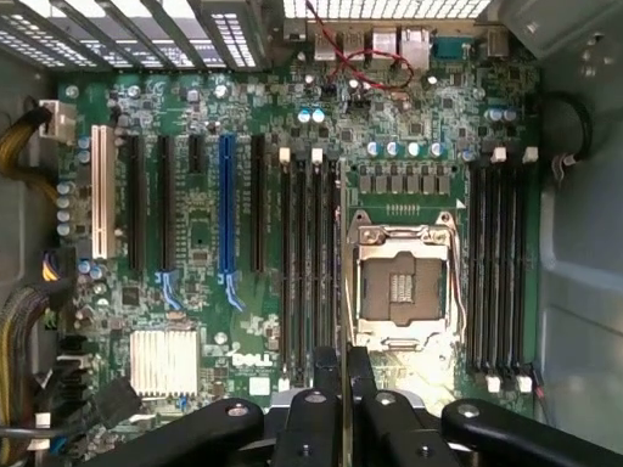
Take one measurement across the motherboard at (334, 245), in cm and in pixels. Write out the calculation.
Physical size ~ 30.5 cm
Edges: (77, 263), (535, 232)
Size in pixels = sqrt((535 - 77)**2 + (263 - 232)**2) = 459 px
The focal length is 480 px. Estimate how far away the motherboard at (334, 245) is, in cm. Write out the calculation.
Distance from the camera = focal length * physical size / size in pixels = 480 * 30.5 / 459 = 31.9 cm
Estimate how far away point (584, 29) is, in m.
0.222
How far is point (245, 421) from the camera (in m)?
0.098
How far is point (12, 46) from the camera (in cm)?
26.7
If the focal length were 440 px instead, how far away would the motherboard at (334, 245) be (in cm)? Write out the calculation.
Distance from the camera = focal length * physical size / size in pixels = 440 * 30.5 / 459 = 29.2 cm
